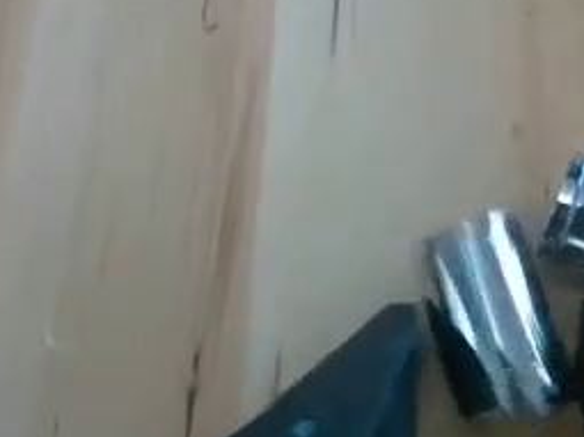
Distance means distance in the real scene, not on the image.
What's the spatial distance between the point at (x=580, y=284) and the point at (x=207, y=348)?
Around 2.2 inches
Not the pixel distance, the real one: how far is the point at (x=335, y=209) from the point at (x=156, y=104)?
Around 1.4 inches
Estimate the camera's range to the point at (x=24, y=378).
Around 4.7 inches
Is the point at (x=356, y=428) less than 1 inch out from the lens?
No
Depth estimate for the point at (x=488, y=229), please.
Around 4.0 inches
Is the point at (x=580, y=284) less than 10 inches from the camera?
Yes
